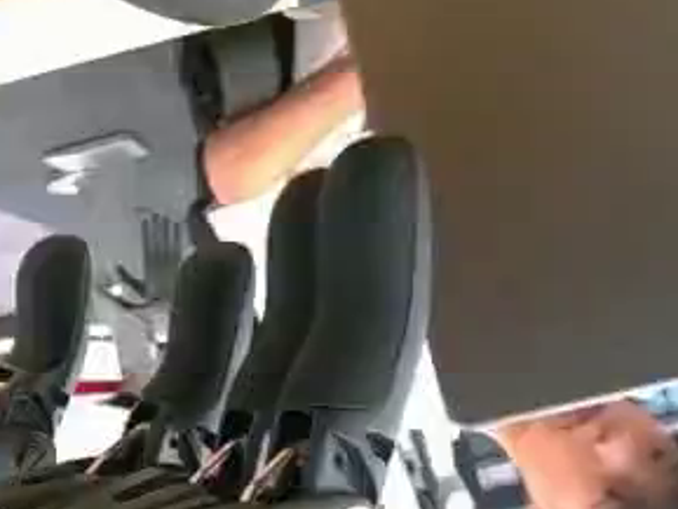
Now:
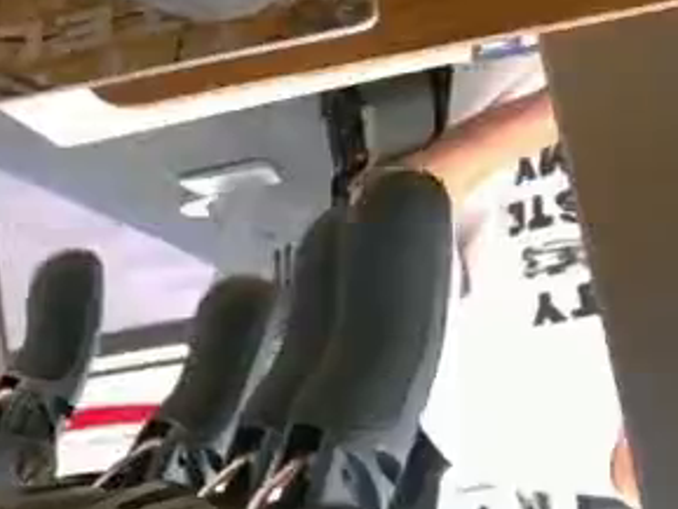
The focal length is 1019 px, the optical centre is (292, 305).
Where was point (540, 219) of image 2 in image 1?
hidden
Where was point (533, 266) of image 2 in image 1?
hidden
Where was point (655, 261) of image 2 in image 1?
[437, 157]
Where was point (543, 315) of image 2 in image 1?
hidden
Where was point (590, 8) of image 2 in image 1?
out of view
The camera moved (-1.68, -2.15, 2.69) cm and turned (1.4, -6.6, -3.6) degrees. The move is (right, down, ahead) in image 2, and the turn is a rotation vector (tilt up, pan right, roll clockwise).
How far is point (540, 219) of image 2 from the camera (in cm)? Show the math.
In image 1: hidden, so can't triangulate
Depth ≈ 102.9 cm
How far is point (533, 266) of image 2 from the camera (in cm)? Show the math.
In image 1: hidden, so can't triangulate
Depth ≈ 103.2 cm
